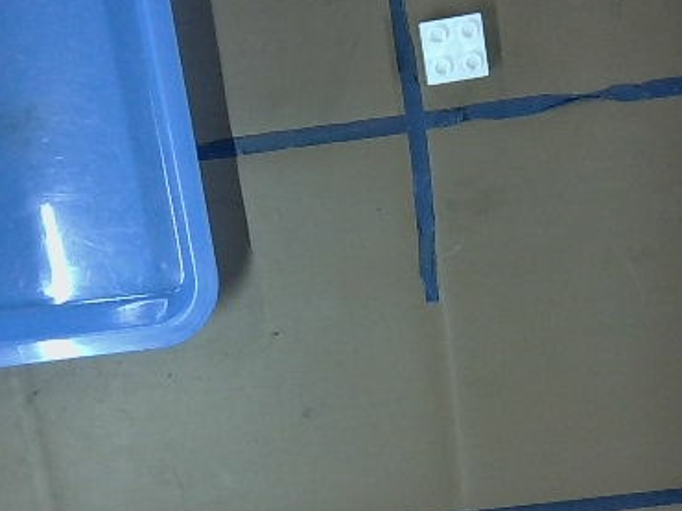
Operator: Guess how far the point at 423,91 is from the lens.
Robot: roughly 45.8cm
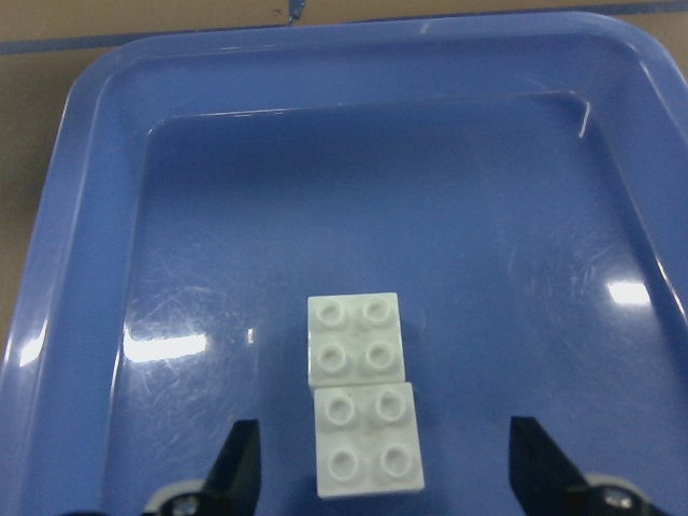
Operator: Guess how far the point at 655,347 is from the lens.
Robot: roughly 18.9cm
